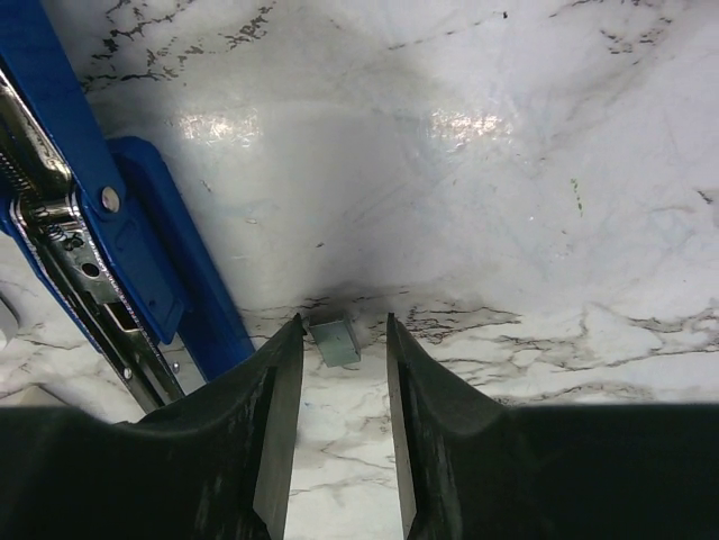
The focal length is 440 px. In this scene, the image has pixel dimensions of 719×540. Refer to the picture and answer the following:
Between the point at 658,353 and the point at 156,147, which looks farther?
the point at 658,353

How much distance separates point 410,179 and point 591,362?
0.108 meters

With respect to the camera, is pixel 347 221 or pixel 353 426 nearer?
pixel 347 221

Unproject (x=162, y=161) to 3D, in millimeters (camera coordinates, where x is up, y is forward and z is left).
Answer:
(29, 116, 53)

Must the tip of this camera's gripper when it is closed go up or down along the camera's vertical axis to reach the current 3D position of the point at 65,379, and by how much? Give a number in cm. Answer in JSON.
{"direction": "down", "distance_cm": 2.2}

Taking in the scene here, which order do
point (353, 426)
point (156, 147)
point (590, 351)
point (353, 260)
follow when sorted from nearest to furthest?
1. point (156, 147)
2. point (353, 260)
3. point (590, 351)
4. point (353, 426)

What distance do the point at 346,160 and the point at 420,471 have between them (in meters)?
0.079

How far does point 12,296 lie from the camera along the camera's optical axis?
14.4 centimetres

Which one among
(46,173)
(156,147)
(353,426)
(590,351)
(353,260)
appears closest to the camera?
(46,173)

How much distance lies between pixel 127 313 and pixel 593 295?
0.144 m

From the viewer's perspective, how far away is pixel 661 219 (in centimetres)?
13.0

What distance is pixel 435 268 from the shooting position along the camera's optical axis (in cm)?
14.0

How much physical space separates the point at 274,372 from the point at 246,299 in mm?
52

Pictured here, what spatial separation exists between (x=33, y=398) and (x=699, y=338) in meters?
0.255

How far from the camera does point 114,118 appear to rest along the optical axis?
0.109m

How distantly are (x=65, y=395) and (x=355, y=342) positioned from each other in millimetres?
122

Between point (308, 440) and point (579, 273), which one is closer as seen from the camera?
point (579, 273)

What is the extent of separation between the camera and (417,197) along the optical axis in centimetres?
12.5

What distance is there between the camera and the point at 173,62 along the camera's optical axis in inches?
4.00

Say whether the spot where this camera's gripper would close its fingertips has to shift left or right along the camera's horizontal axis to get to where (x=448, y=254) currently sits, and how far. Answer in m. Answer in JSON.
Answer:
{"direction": "right", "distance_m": 0.033}

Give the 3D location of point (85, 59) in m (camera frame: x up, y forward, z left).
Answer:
(0.049, 0.101, 0.064)

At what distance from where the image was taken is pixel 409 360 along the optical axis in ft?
0.344

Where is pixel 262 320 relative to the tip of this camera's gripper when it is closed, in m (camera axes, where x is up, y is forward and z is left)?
(0.003, 0.004, 0.029)

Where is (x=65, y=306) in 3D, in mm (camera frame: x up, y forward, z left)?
(-8, 108, 73)

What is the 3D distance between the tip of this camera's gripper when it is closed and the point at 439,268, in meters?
0.038

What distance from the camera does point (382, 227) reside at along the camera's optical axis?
0.131 metres

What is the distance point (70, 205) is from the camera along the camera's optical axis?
9.4 cm
